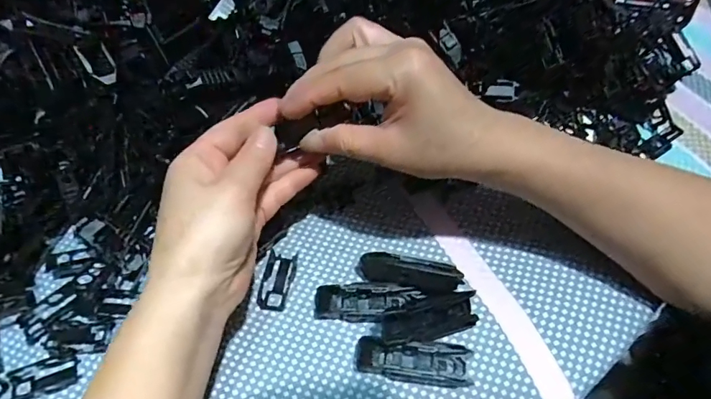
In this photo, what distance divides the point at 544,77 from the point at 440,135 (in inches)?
6.53

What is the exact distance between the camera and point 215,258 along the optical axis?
8.37 inches

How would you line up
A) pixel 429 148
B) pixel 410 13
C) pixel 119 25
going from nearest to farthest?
pixel 429 148 < pixel 119 25 < pixel 410 13

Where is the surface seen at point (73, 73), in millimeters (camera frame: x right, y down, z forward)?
(-209, -93, 329)

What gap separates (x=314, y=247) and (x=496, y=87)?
18.6 centimetres

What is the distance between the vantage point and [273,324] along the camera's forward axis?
0.935 feet

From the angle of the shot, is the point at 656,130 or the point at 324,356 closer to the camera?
the point at 324,356

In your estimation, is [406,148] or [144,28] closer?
[406,148]

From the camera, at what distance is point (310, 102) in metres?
0.239

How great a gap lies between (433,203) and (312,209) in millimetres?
90

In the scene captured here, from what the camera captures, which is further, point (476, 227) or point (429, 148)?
point (476, 227)

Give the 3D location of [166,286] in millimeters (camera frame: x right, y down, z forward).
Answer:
(-87, 40, 204)

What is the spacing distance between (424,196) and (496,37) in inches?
5.77

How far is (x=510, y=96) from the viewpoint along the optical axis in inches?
13.35

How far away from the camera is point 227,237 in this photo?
21.8cm

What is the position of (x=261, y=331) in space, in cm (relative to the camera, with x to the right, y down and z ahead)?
(-6.0, 8.4, 28.3)

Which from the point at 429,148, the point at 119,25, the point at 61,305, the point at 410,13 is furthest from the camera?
the point at 410,13

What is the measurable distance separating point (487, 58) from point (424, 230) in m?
0.152

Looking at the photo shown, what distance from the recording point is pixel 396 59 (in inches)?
8.90

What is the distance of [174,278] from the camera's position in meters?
0.204

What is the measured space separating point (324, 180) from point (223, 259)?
14.1 centimetres

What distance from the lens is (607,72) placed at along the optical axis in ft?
1.151

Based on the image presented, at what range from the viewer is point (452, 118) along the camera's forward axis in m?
0.222
